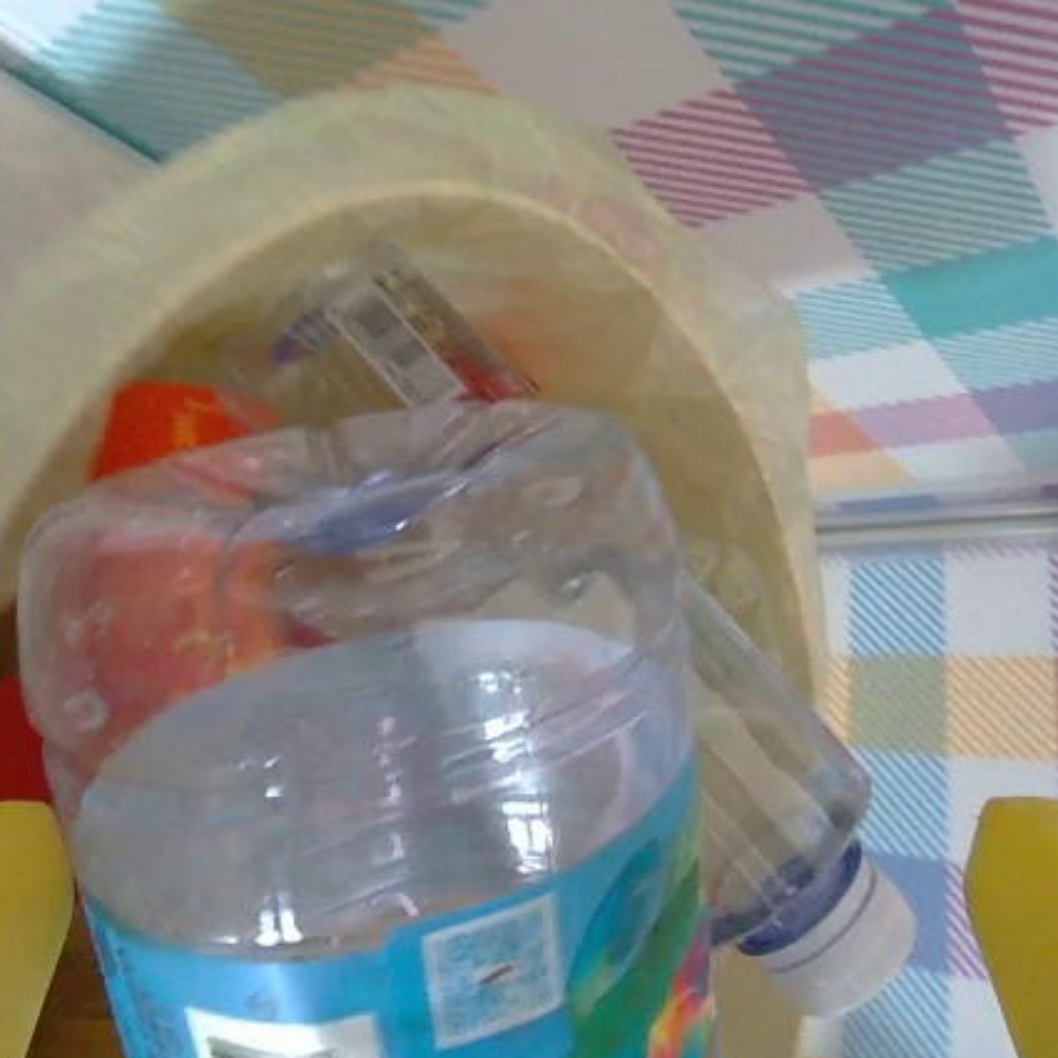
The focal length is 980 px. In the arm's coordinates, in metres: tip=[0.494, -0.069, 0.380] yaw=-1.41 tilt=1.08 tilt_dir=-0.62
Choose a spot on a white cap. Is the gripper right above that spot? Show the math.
White cap: at (835, 962)
Going straight down, the gripper lands at: (469, 846)
Offset right in the picture ≈ 0.119 m
Offset up in the picture ≈ -0.035 m
Picture right, in the arm's axes = (cos(yaw), sin(yaw)) = (cos(-1.41), sin(-1.41)) = (0.160, -0.987)
Picture up, in the arm's axes = (-sin(yaw), cos(yaw)) = (0.987, 0.160)
Move = offset right · picture right + offset up · picture up = 0.119 · (0.160, -0.987) + (-0.035) · (0.987, 0.160) = (-0.016, -0.123) m
Target = tip + move = (0.494, -0.069) + (-0.016, -0.123) = (0.478, -0.192) m
Distance to move = √((-0.016)² + (-0.123)²) = 0.124 m
Lined up (within 0.02 m)? 0.124 ≥ 0.02, so no
